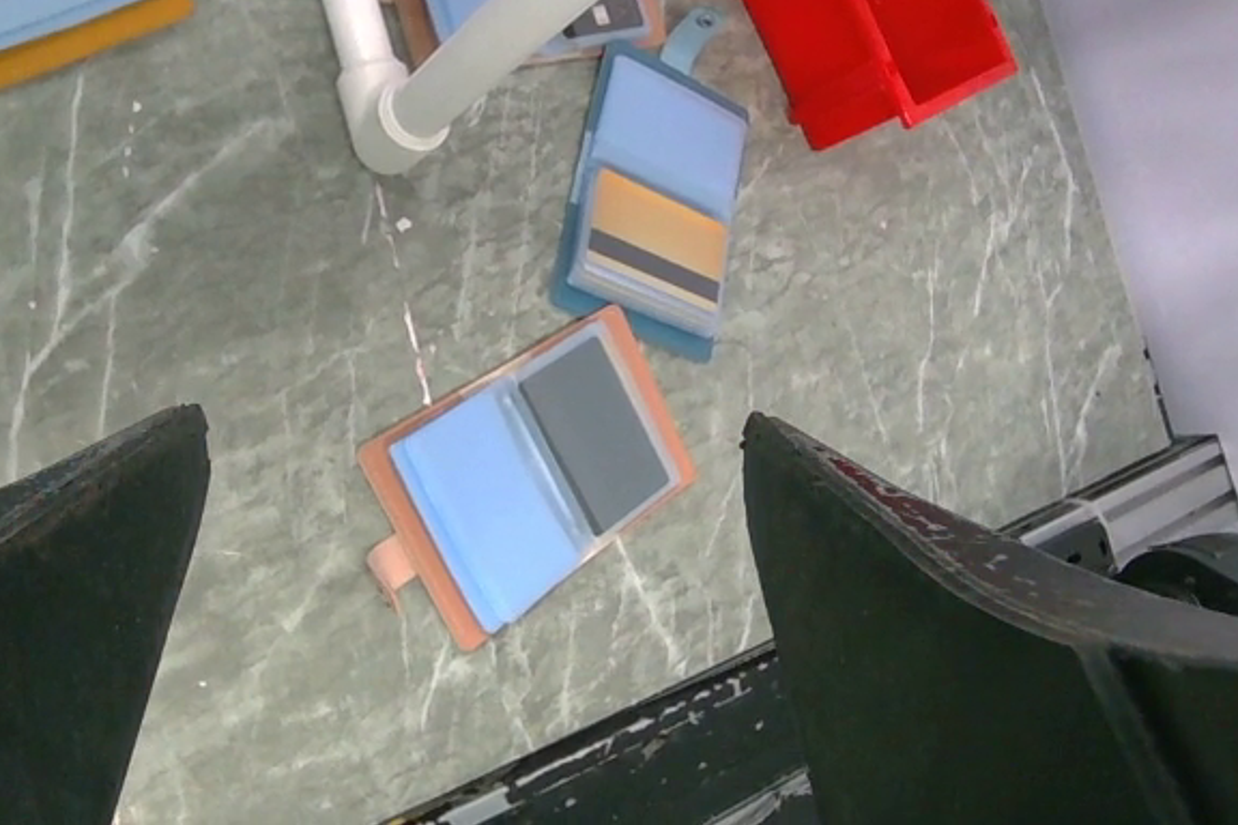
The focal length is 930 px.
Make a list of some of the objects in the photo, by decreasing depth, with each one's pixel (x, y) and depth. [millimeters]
blue board: [652, 123]; 511 mm
blue and brown board: [495, 490]; 428 mm

